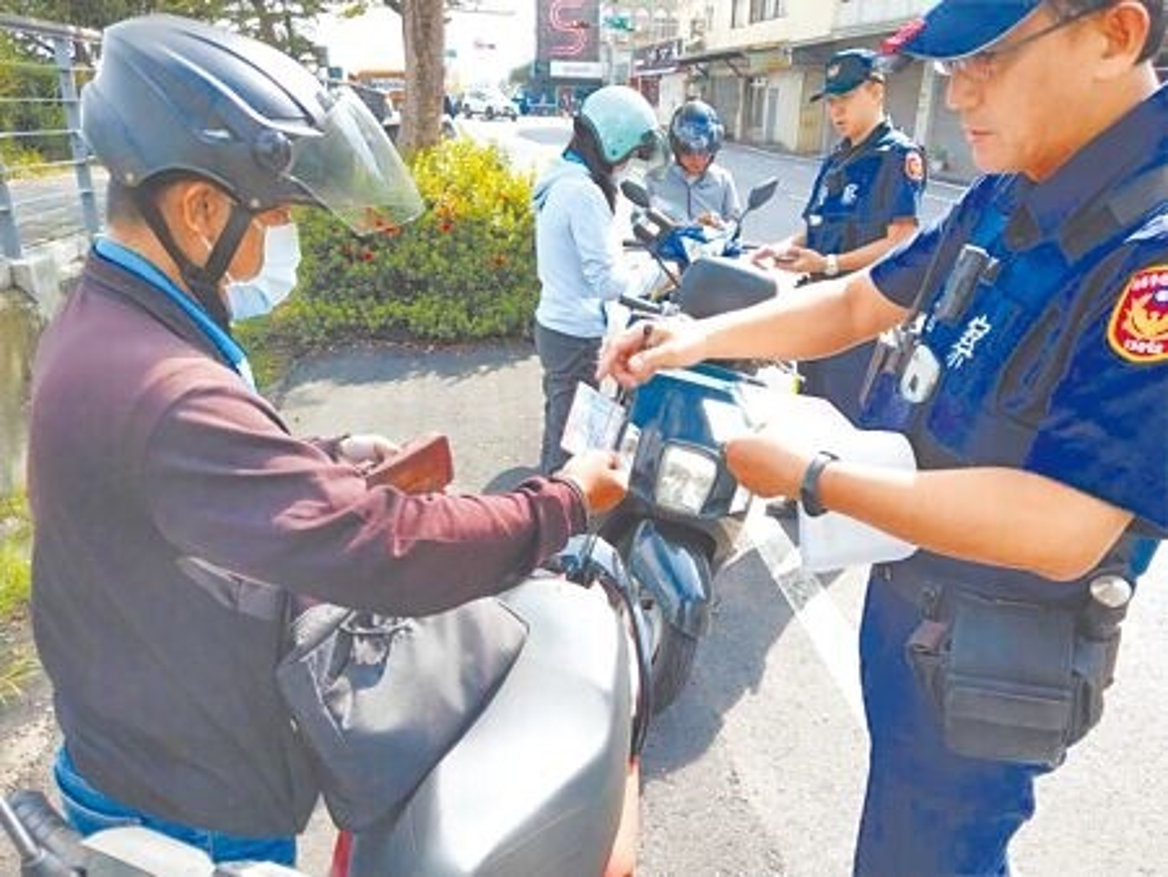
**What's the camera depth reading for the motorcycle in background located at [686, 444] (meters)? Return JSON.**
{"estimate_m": 2.18}

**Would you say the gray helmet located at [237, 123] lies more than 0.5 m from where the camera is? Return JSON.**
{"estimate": true}

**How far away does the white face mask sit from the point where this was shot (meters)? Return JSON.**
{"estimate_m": 1.50}

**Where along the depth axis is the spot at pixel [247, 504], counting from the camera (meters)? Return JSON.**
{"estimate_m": 1.14}

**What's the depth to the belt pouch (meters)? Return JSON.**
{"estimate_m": 1.42}

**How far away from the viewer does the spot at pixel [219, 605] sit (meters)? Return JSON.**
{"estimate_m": 1.24}

